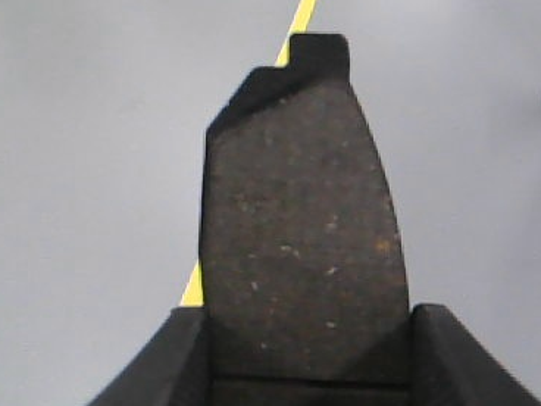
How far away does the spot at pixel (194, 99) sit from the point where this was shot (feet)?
7.0

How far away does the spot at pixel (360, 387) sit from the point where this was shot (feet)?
0.4

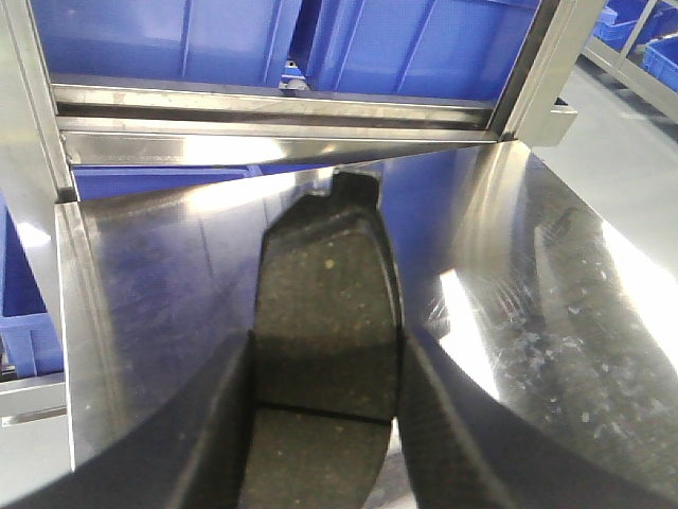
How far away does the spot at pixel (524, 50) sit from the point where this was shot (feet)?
2.3

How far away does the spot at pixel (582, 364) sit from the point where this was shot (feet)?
1.6

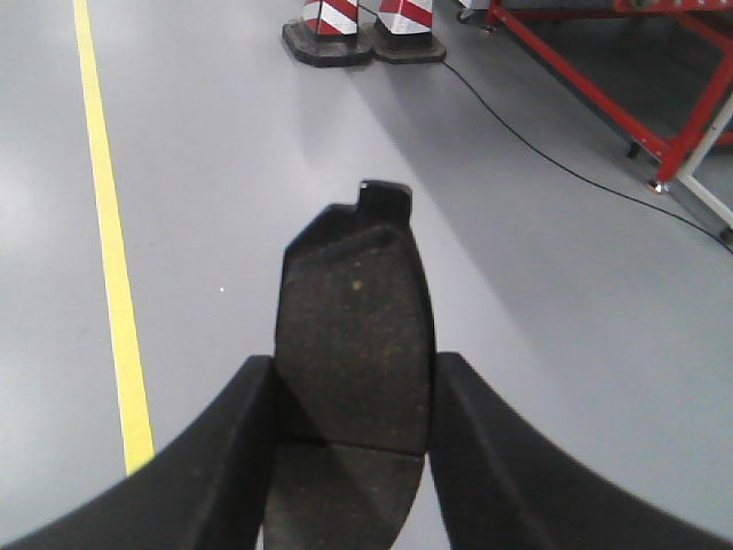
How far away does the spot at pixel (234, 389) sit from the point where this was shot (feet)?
0.4

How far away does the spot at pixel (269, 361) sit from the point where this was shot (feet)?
0.4

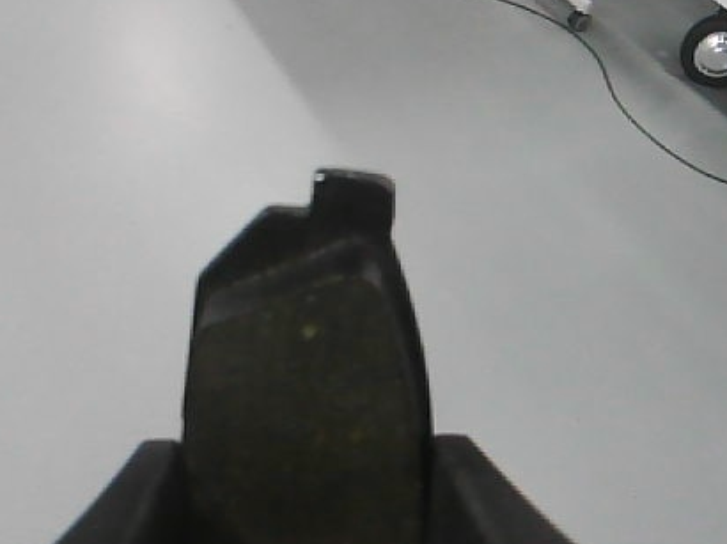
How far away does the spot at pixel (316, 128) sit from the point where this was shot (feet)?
6.5

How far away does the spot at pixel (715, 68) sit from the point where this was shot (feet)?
7.9

